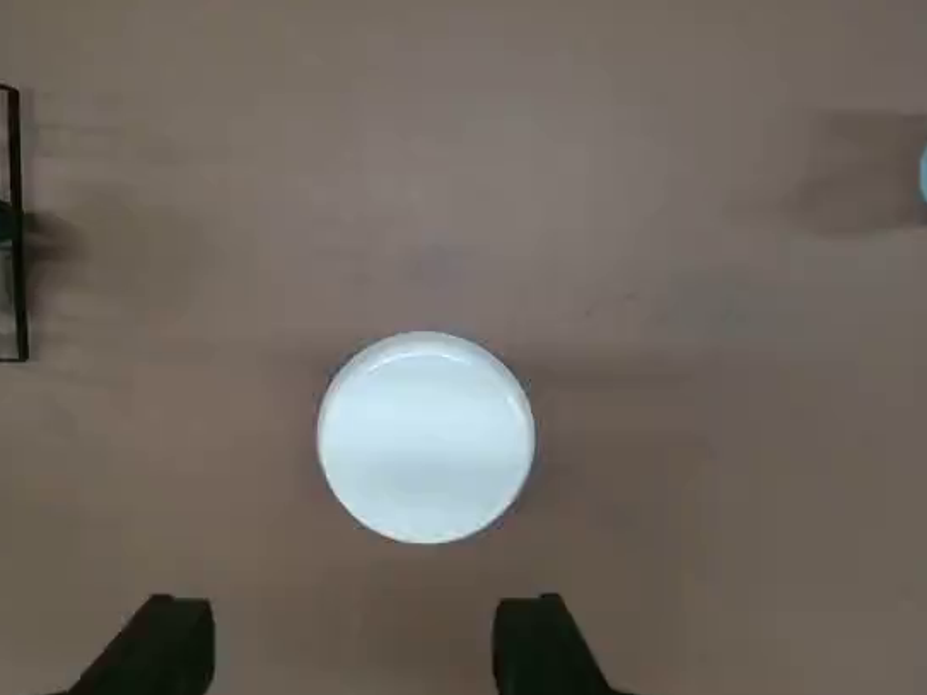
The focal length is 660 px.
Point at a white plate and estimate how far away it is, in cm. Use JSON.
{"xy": [427, 436], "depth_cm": 52.8}
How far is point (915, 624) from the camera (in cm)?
55.5
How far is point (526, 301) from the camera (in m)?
0.530
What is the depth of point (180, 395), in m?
0.573
